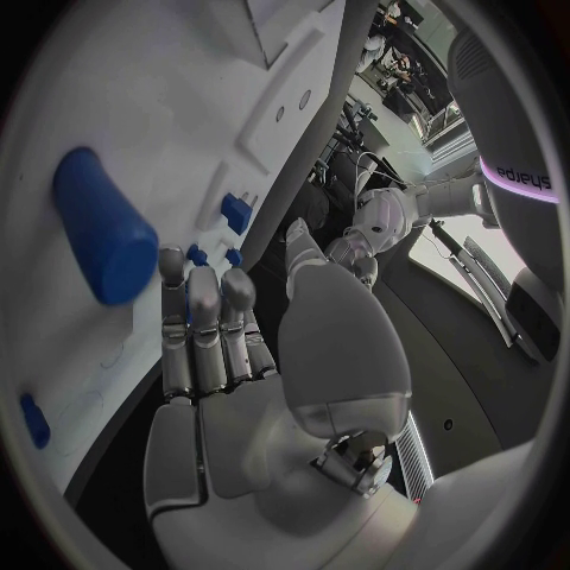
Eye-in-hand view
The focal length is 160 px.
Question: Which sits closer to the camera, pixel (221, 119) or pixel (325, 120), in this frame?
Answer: Pixel (221, 119).

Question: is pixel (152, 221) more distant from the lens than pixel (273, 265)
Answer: No.

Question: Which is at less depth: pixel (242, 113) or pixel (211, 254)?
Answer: Pixel (242, 113).

